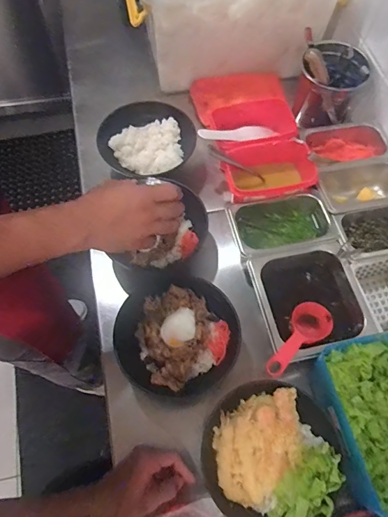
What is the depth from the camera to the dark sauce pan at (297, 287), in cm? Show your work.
Edge pixels: (271, 254), (306, 360)
Physical size parallel to the image plane ~ 18.3 cm
Size in the image = sqrt((306 - 271)**2 + (360 - 254)**2) = 112 px
Focal length ~ 390 px
Distance = focal length * physical size / size in the image = 390 * 18.3 / 112 = 63.7 cm
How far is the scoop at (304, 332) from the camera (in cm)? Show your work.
Edge pixels: (265, 368), (331, 314)
Physical size parallel to the image plane ~ 13.0 cm
Size in the image = sqrt((331 - 265)**2 + (368 - 314)**2) = 85 px
Distance = focal length * physical size / size in the image = 390 * 13.0 / 85 = 59.6 cm
